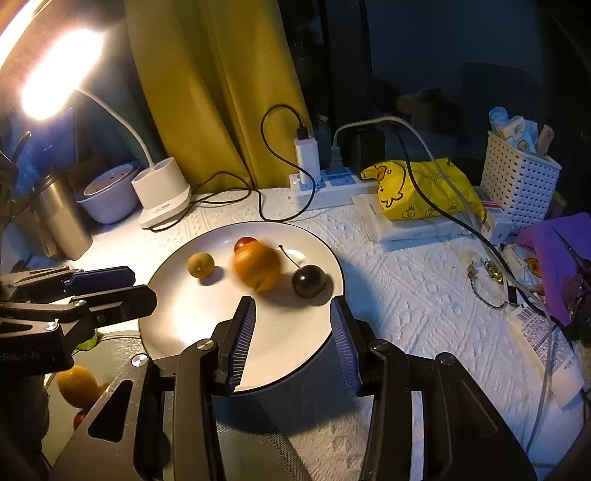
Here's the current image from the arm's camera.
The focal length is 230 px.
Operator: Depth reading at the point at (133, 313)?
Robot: 102 mm
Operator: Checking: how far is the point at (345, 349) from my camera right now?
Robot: 83 mm
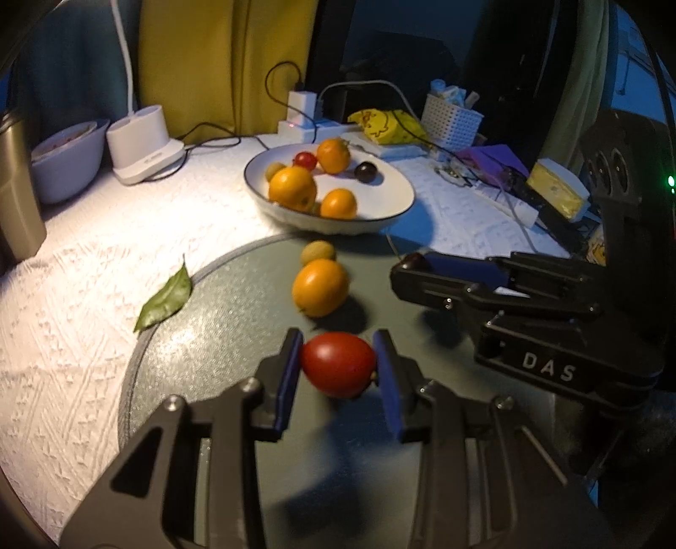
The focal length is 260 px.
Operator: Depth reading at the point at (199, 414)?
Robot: 67 mm
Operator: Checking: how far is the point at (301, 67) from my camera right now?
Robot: 313 mm
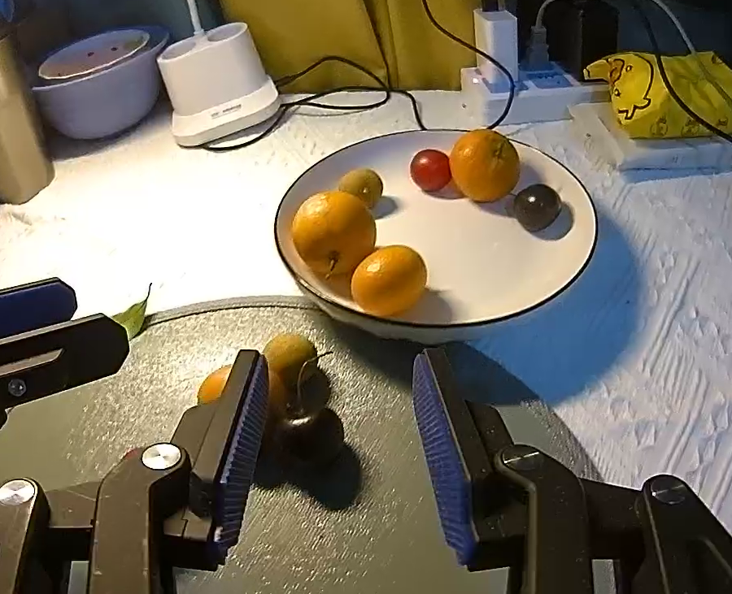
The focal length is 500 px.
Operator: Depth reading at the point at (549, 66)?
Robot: 393 mm
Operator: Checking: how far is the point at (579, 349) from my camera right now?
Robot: 227 mm
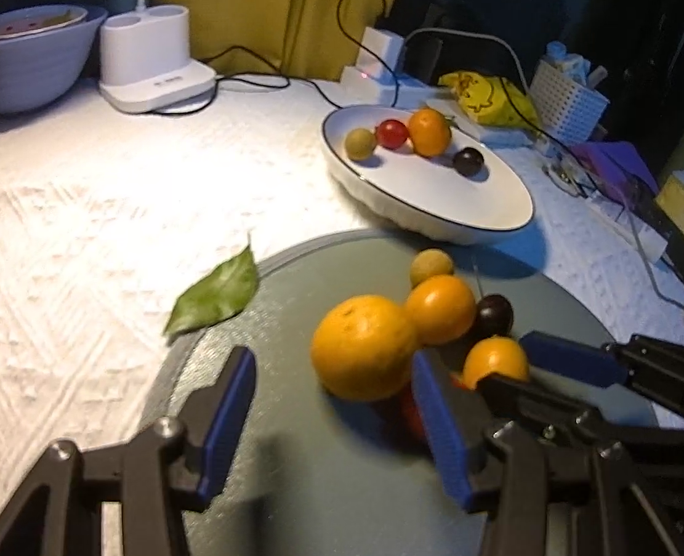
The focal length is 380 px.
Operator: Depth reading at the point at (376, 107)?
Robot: 317 mm
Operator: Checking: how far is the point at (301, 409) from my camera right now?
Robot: 147 mm
